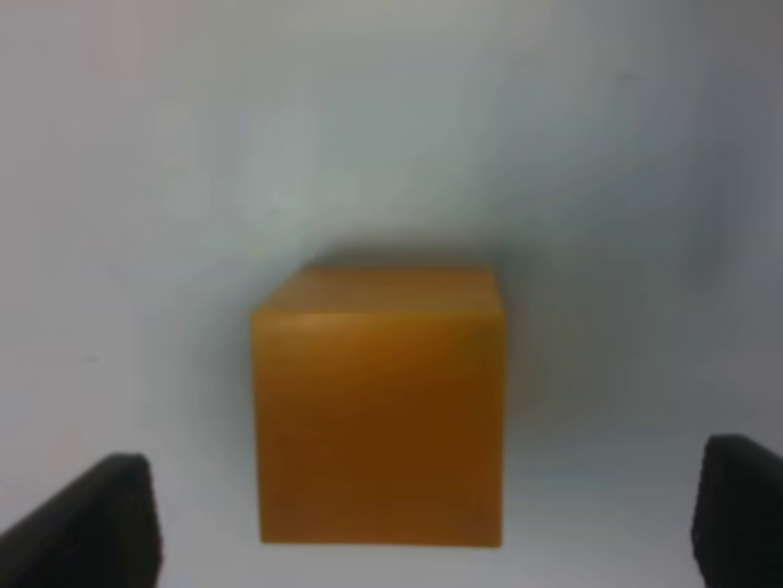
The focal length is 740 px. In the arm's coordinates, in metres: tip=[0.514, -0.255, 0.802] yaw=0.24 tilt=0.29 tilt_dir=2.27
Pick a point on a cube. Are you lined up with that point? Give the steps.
Cube: at (381, 406)
Where the gripper would land: (409, 480)
Gap right in the picture ≈ -0.004 m
Gap up in the picture ≈ 0.012 m
Picture right, in the arm's axes = (cos(yaw), sin(yaw)) = (cos(0.24), sin(0.24)) = (0.971, 0.238)
Picture up, in the arm's axes = (-sin(yaw), cos(yaw)) = (-0.238, 0.971)
Move = gap right × picture right + gap up × picture up = -0.004 × (0.971, 0.238) + 0.012 × (-0.238, 0.971) = (-0.007, 0.011) m
New position = tip + move = (0.514, -0.255) + (-0.007, 0.011) = (0.507, -0.244) m
Length of the move = √((-0.007)² + 0.011²) = 0.013 m
Lined up (within 0.02 m)? 0.013 < 0.02, so yes
